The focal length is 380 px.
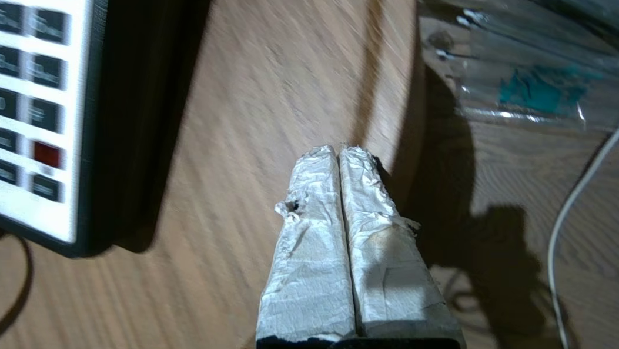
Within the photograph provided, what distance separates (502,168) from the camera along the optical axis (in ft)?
2.091

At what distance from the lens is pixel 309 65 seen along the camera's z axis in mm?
138

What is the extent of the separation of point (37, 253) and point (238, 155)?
0.118 meters

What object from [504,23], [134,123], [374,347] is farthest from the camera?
[504,23]

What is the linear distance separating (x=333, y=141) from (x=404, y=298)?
0.240 feet

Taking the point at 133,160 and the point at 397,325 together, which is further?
the point at 133,160

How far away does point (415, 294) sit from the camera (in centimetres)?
7.3

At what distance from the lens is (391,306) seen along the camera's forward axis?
0.232 feet

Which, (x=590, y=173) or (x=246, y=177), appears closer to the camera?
(x=246, y=177)

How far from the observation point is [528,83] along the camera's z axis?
555 millimetres

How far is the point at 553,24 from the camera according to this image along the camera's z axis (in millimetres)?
476

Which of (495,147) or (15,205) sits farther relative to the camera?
(495,147)

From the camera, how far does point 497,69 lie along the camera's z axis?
22.75 inches

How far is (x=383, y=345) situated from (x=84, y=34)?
12.4 centimetres

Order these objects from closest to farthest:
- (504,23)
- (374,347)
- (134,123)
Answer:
(374,347) < (134,123) < (504,23)

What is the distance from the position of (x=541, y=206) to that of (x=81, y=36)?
686 mm

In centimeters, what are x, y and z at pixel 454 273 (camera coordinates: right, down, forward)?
(25.9, 17.9, 68.3)

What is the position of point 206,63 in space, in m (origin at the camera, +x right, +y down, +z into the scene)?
(-0.041, -0.044, 0.151)

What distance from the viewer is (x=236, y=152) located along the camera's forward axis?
148 mm

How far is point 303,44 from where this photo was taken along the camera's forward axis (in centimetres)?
13.9

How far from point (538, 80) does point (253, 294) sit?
1.822ft

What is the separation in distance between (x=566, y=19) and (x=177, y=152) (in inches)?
20.01

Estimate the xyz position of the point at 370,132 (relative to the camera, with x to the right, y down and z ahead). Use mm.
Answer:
(20, -14, 129)
